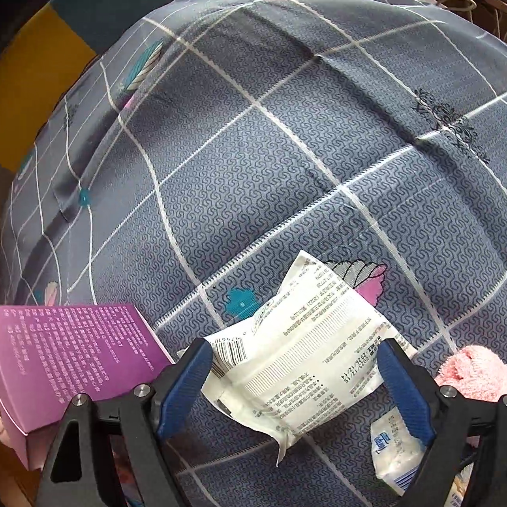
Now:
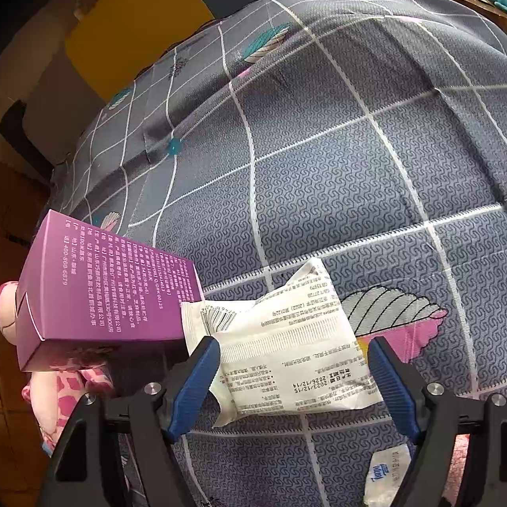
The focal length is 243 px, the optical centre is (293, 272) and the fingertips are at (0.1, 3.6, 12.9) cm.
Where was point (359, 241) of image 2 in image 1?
[278, 228]
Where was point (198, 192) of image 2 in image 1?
[116, 235]
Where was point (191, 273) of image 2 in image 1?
[136, 317]
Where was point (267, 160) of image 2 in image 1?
[170, 180]
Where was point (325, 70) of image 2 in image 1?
[205, 73]
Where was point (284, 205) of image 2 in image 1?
[196, 220]
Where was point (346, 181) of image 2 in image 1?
[247, 174]
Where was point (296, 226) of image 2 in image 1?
[214, 236]
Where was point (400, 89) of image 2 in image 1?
[281, 67]
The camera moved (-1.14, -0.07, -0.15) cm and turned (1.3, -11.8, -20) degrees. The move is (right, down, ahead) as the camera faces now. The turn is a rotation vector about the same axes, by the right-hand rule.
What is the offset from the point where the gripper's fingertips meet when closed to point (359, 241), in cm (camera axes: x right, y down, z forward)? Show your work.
Same point in image 1: (278, 228)
Lens distortion: too large to triangulate
Estimated depth ≈ 13.9 cm
Right of the camera = (x - centre x) × depth / focal length = (359 - 293) × 13.9 / 243 = 3.8 cm
Down from the camera = (y - centre y) × depth / focal length = (241 - 272) × 13.9 / 243 = -1.8 cm
From the fingertips = (right, down, depth) - fingertips = (3.8, -1.8, 13.9) - (0.1, 3.6, 12.9) = (3.7, -5.4, 1.0) cm
Between the fingers? no
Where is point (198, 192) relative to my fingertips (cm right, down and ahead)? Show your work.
Same point in image 1: (116, 235)
Lens distortion: too large to triangulate
Estimated depth ≈ 20.0 cm
Right of the camera ≈ -8.6 cm
Down from the camera ≈ -7.3 cm
From the fingertips = (right, down, depth) - fingertips = (-8.6, -7.3, 20.0) - (0.1, 3.6, 12.9) = (-8.7, -10.9, 7.1) cm
Between the fingers? no
